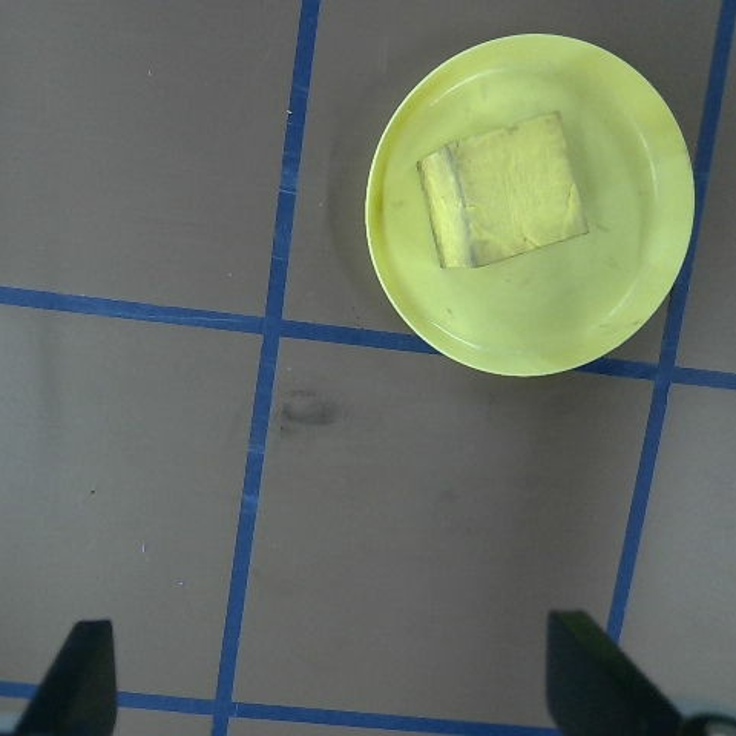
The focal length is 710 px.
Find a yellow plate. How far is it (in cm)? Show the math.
Location: (606, 315)
Edges: (529, 34), (529, 376)
Span in pixels = 376 - 34 = 342 px
Physical span ≈ 18.4 cm
Depth = focal length × physical span / span in pixels = 710 × 18.4 / 342 = 38.2 cm
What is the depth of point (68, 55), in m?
0.383
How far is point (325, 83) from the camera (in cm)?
39.1
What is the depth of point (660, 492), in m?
0.433
